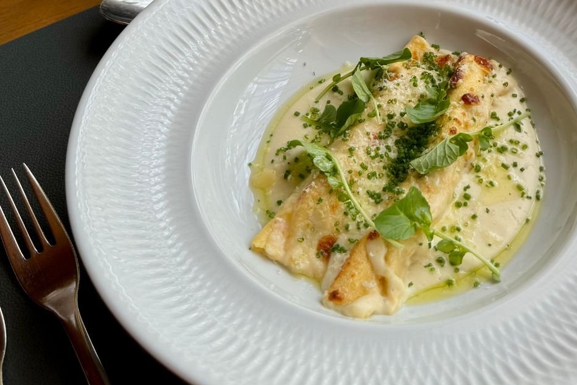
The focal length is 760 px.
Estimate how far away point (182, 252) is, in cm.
29.7
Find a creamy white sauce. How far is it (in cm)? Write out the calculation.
Position in the image: (474, 192)
Edges: (255, 192), (535, 203)
Size in pixels = √((535 - 255)² + (203 - 192)²) = 280 px
True size ≈ 12.9 cm
Distance = focal length · true size / size in pixels = 760 · 12.9 / 280 = 35.0 cm
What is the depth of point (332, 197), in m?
0.336
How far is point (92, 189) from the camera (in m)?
0.302
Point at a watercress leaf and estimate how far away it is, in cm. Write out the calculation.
Position in the image: (442, 154)
Edges: (415, 169), (471, 136)
Size in pixels = √((471 - 415)² + (169 - 136)²) = 65 px
True size ≈ 2.9 cm
Distance = focal length · true size / size in pixels = 760 · 2.9 / 65 = 33.9 cm
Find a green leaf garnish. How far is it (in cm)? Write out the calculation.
Position in the image: (420, 219)
Edges: (388, 207), (499, 274)
Size in pixels = √((499 - 388)² + (274 - 207)²) = 130 px
True size ≈ 5.4 cm
Distance = focal length · true size / size in pixels = 760 · 5.4 / 130 = 31.6 cm
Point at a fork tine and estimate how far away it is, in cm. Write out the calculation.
Position in the image: (47, 208)
Edges: (23, 163), (63, 241)
Size in pixels = √((63 - 23)² + (241 - 163)²) = 88 px
True size ≈ 3.6 cm
Distance = focal length · true size / size in pixels = 760 · 3.6 / 88 = 31.1 cm
